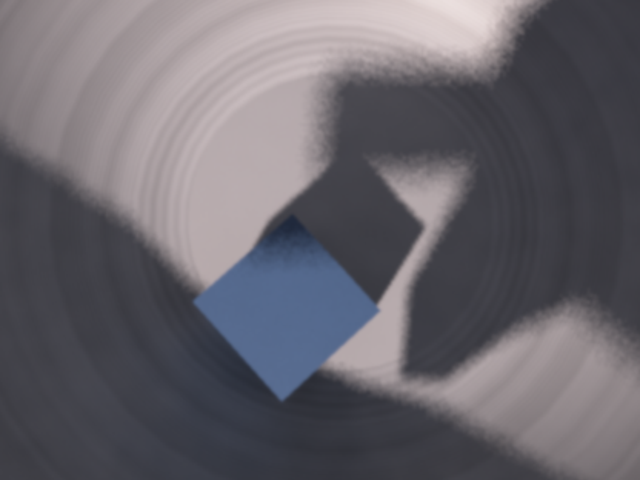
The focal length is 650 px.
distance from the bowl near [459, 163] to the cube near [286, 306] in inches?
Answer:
About 2.3 inches apart.
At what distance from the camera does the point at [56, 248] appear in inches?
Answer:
5.4 inches.
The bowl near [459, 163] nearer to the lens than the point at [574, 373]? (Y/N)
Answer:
N
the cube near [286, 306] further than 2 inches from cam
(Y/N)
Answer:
Y
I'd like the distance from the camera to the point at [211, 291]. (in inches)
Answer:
I'd estimate 4.8 inches.
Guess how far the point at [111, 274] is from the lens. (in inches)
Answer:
5.6 inches, roughly.
